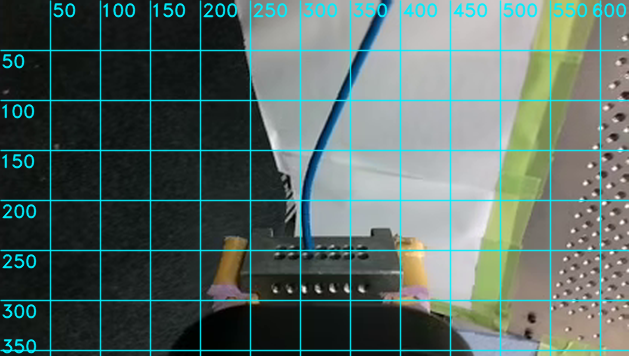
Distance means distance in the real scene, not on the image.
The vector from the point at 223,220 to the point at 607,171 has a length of 396 millimetres.
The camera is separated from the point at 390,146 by 508 millimetres.
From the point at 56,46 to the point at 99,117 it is 64 millimetres.
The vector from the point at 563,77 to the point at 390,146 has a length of 180 millimetres.
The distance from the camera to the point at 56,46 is 356 millimetres.
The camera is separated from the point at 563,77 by 396 millimetres.
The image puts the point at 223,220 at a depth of 512 millimetres.
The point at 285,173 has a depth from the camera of 614 millimetres.
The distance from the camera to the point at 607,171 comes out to 425 millimetres.
